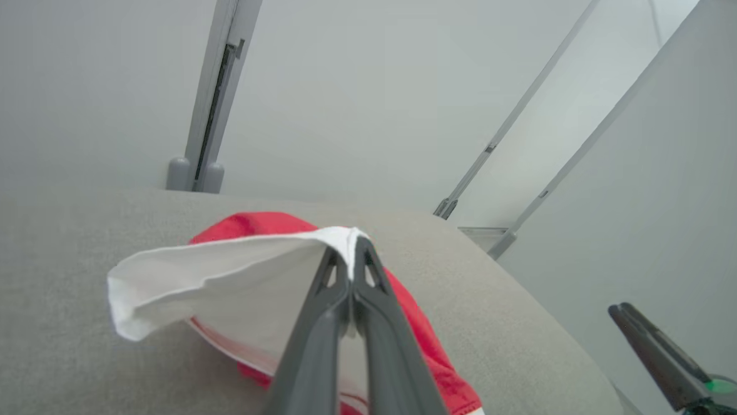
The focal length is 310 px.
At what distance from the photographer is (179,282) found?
10.9cm

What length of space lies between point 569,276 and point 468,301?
0.89 m

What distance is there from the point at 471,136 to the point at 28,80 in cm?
113.0

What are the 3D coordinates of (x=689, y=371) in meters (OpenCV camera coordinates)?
(0.241, 0.122, 0.217)

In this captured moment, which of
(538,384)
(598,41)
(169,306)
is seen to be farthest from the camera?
(598,41)

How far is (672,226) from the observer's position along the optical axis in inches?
34.74

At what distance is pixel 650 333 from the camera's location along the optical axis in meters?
0.24

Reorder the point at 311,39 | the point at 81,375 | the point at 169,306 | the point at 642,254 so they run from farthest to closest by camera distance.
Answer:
1. the point at 642,254
2. the point at 311,39
3. the point at 81,375
4. the point at 169,306

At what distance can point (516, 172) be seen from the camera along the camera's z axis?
1.45 metres

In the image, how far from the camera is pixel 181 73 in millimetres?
548

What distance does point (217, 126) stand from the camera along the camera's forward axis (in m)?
0.64

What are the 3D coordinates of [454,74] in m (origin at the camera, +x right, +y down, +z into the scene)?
(0.243, -0.376, 0.897)

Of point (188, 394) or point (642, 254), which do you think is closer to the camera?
point (188, 394)

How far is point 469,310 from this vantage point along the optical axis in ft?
1.40

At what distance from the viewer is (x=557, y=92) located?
47.14 inches

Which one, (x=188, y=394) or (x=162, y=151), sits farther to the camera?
(x=162, y=151)

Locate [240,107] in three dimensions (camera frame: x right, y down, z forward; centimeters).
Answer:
(-26.9, -21.0, 64.3)

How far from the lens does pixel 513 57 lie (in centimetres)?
97.5

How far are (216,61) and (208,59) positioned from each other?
1.6 centimetres

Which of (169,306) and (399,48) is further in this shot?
(399,48)

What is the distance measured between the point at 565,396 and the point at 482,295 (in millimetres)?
166

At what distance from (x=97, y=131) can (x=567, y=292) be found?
1.41m

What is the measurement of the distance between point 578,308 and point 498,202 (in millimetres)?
636
